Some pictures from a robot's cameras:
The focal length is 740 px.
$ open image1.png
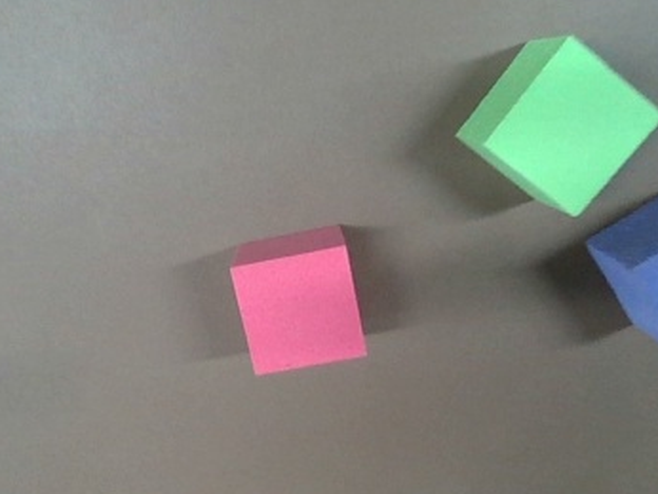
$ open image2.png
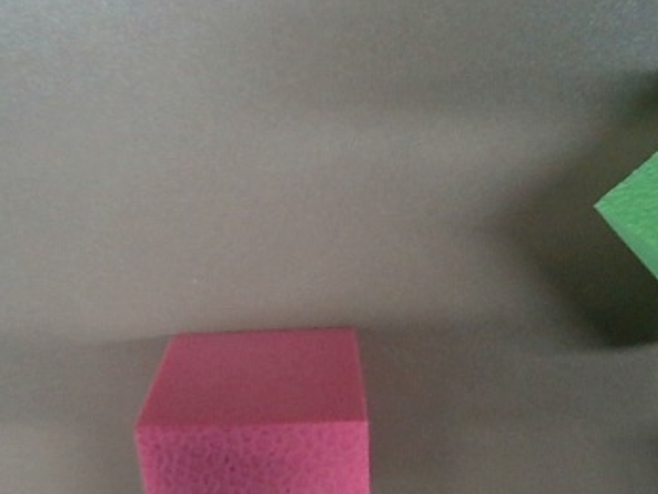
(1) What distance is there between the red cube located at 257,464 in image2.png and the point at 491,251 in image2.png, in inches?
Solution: ~4 inches.
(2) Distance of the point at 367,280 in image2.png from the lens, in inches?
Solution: ~9 inches.
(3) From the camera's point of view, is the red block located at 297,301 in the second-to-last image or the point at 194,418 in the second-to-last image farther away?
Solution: The point at 194,418 in the second-to-last image.
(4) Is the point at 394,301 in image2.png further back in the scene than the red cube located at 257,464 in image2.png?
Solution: Yes.
